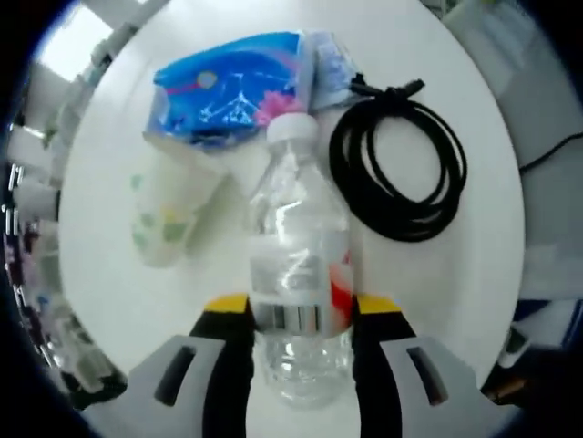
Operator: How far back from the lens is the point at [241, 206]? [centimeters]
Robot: About 14.2 centimeters
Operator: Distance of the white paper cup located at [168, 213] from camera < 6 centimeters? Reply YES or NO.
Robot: NO
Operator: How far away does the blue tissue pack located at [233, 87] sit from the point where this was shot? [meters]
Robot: About 0.120 meters
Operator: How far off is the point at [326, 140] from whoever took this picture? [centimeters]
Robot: About 13.8 centimeters
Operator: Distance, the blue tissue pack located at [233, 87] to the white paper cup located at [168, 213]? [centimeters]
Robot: About 10.4 centimeters
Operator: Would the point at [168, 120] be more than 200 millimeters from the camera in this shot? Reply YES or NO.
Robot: NO
